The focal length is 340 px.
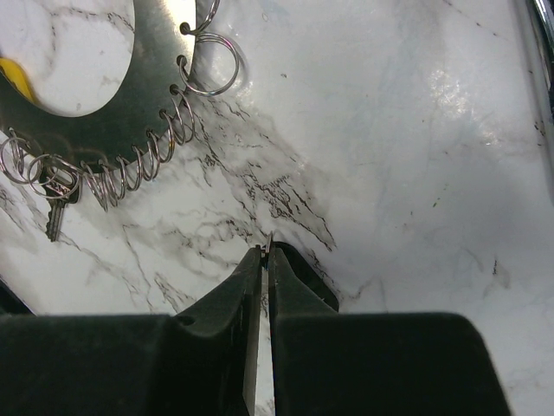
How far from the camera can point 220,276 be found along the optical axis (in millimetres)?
174

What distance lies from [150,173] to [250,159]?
0.052 metres

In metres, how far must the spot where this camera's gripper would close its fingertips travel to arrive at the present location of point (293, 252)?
0.014

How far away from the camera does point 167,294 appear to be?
0.189 m

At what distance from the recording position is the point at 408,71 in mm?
117

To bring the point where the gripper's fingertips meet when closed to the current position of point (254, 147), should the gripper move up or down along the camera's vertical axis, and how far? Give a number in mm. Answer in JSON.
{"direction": "up", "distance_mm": 46}

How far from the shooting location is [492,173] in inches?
4.78

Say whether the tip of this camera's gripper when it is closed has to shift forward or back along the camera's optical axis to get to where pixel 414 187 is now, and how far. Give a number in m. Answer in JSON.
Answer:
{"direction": "back", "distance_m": 0.018}

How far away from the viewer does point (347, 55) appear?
120 millimetres

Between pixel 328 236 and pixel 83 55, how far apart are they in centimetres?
13.5

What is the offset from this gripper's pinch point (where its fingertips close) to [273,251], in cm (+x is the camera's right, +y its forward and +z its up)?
(0.4, -1.0, 0.3)

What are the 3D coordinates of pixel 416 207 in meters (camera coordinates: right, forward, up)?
(0.054, 0.133, 0.001)

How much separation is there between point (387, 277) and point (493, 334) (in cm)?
5.1

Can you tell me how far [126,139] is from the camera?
15.2 centimetres

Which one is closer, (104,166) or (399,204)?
(399,204)

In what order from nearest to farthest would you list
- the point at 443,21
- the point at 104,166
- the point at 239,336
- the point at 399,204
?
the point at 239,336 < the point at 443,21 < the point at 399,204 < the point at 104,166

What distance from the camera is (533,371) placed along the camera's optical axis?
14.6cm

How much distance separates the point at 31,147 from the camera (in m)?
0.173

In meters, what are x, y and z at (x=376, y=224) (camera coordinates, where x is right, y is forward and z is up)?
(0.040, 0.141, -0.006)

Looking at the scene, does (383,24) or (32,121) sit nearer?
(383,24)

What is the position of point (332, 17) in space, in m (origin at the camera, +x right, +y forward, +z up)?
(0.019, 0.117, 0.067)

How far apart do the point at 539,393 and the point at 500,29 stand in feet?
0.494

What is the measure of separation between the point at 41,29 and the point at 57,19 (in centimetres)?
1.1

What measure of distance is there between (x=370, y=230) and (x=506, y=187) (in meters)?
0.051

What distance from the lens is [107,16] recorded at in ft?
0.457

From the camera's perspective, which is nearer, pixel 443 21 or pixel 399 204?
pixel 443 21

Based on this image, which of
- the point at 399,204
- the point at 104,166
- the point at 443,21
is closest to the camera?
the point at 443,21
